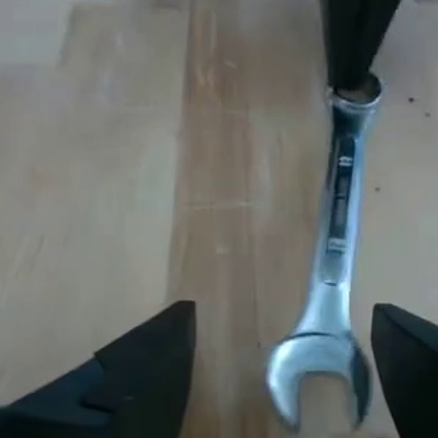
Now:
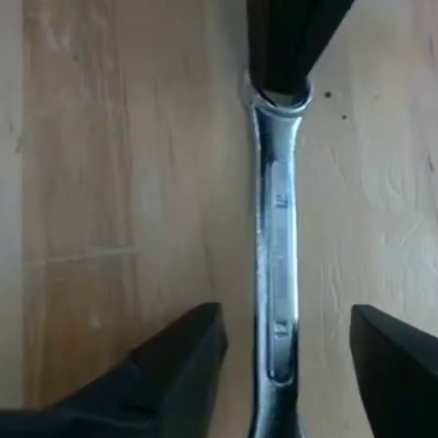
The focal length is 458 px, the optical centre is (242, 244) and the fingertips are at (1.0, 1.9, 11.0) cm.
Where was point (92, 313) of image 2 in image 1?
[217, 243]
